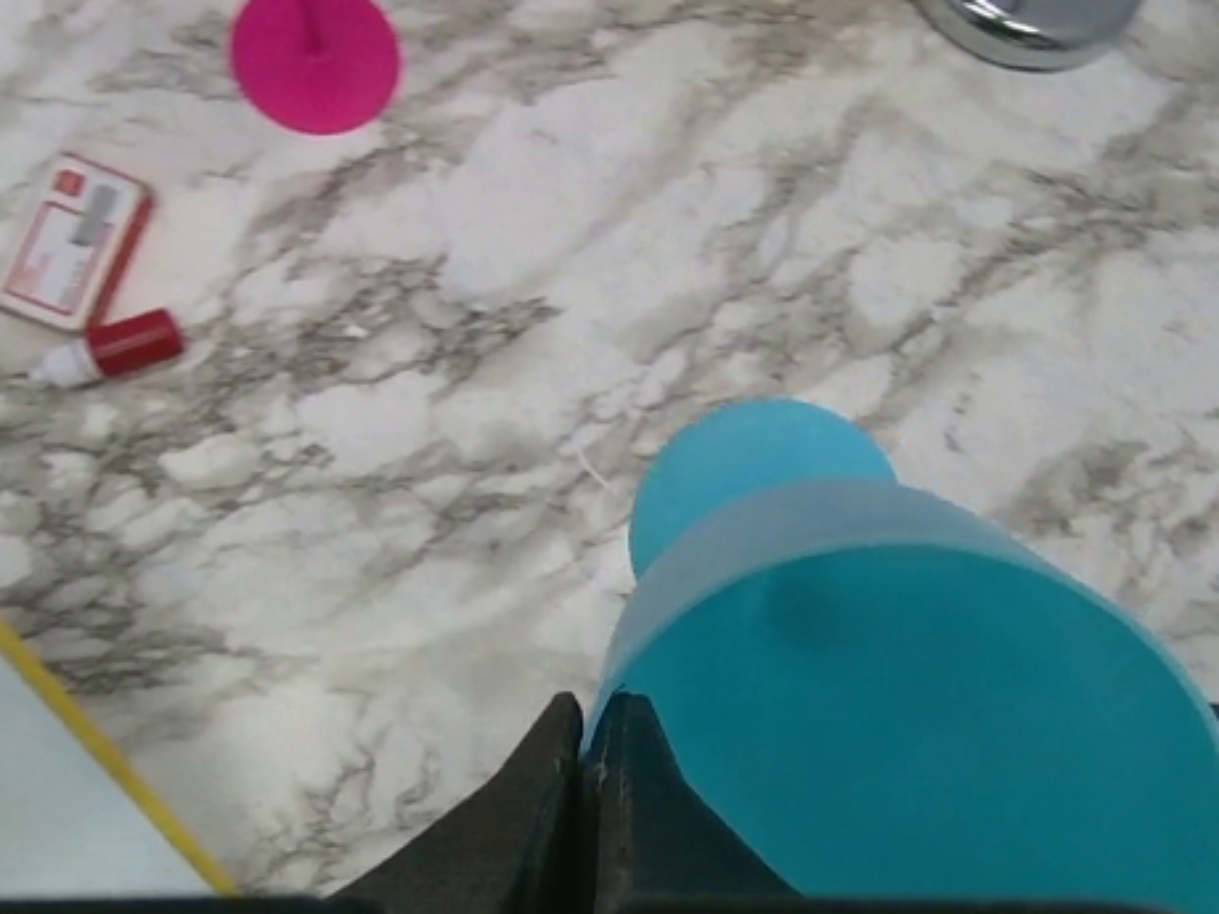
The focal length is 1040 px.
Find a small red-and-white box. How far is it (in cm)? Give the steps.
Position in the image: (62, 274)
Opposite edges: (39, 319), (110, 171)
Size in pixels = sqrt((110 - 39)**2 + (319 - 171)**2) = 164 px
Physical size ~ 6.9 cm
Distance from the camera = focal length * physical size / size in pixels = 1040 * 6.9 / 164 = 43.8 cm
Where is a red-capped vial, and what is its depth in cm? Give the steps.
Position in the image: (133, 345)
Opposite edges: (32, 372), (178, 332)
Size in pixels = sqrt((178 - 32)**2 + (372 - 332)**2) = 151 px
Physical size ~ 5.8 cm
Distance from the camera = focal length * physical size / size in pixels = 1040 * 5.8 / 151 = 39.9 cm
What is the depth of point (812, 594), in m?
0.215
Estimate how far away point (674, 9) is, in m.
0.502
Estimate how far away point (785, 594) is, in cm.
21.7
